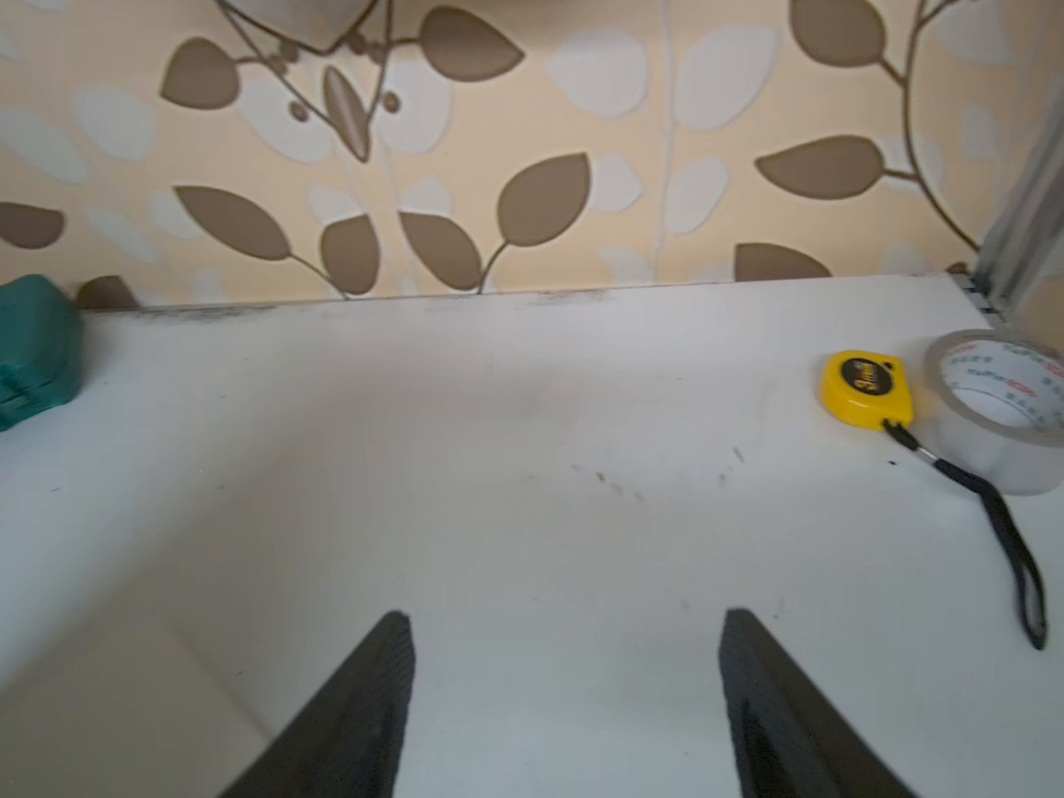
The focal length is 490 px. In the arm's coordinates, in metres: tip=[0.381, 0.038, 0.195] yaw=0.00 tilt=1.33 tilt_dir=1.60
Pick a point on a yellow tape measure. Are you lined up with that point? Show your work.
Yellow tape measure: pixel (864, 389)
Spot straight below the gripper: below the image
Error right in the image ≈ 0.187 m
Error up in the image ≈ 0.208 m
Image right, in the arm's axes = (cos(yaw), sin(yaw)) = (cos(0.00), sin(0.00)) = (1.000, 0.000)
Image up, in the arm's axes = (-sin(yaw), cos(yaw)) = (0.000, 1.000)
Move = error right * image right + error up * image up = 0.187 * (1.000, 0.000) + 0.208 * (0.000, 1.000) = (0.187, 0.208) m
Target = tip + move = (0.381, 0.038) + (0.187, 0.208) = (0.568, 0.246) m
Distance to move = sqrt(0.187^2 + 0.208^2) = 0.280 m
Lined up (within 0.02 m)? 0.280 >= 0.02, so no
